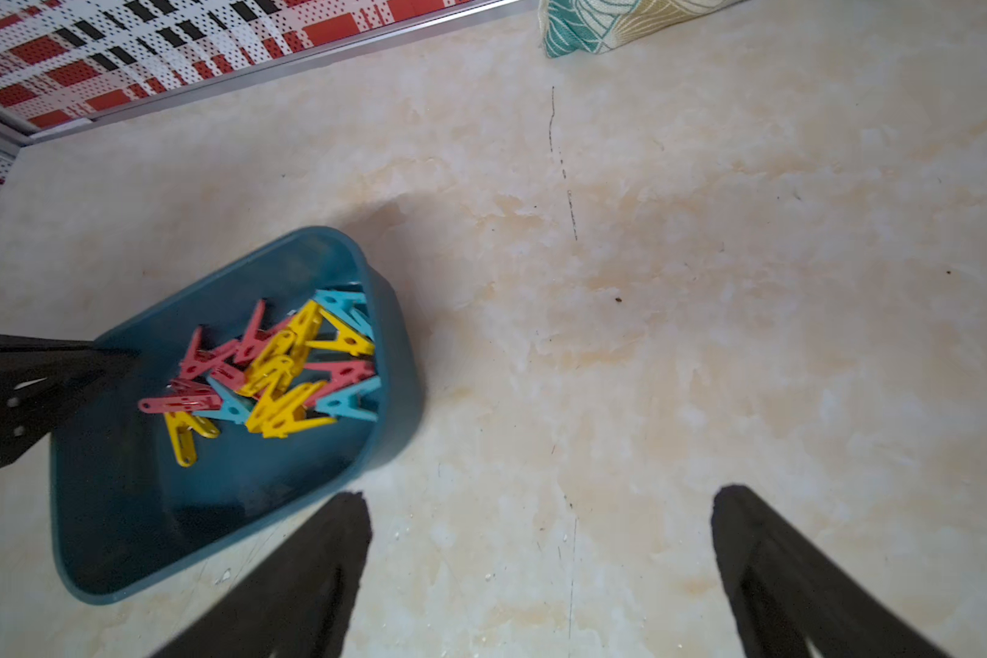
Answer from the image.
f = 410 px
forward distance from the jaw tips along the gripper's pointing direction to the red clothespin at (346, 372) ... 0.185 m
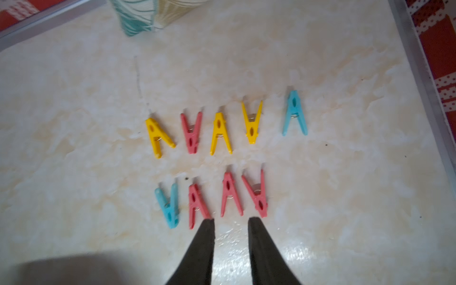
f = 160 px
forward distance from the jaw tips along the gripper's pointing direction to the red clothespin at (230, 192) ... 0.098 m
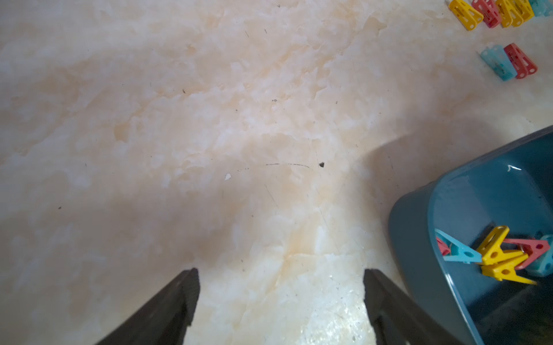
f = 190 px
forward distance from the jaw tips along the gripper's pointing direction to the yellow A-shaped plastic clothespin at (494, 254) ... 0.084 m
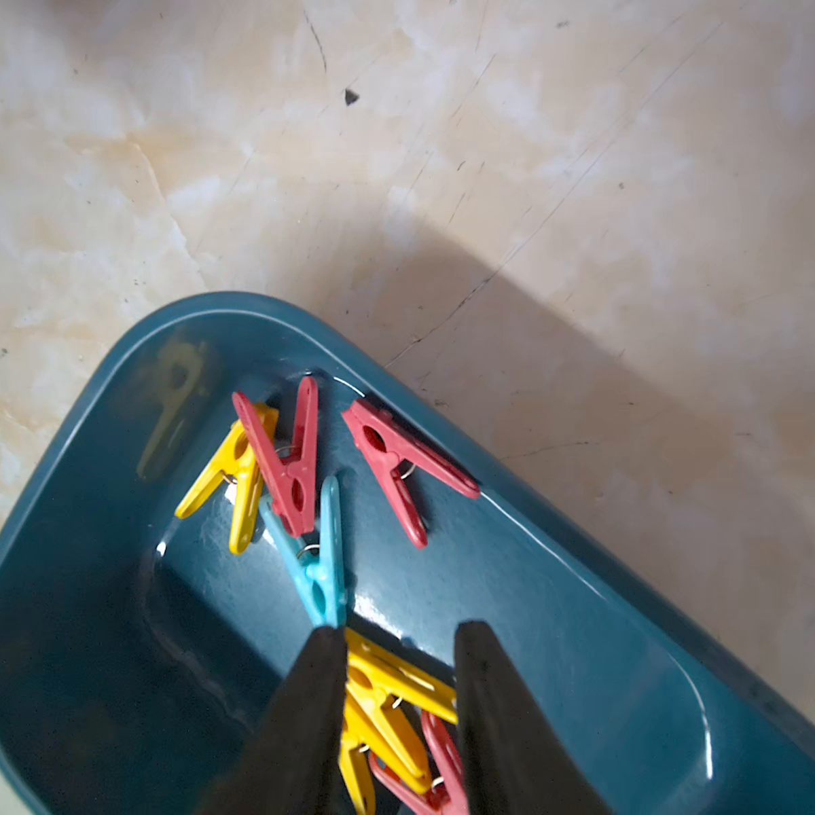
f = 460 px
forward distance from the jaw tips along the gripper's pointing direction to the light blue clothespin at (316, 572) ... 0.067 m
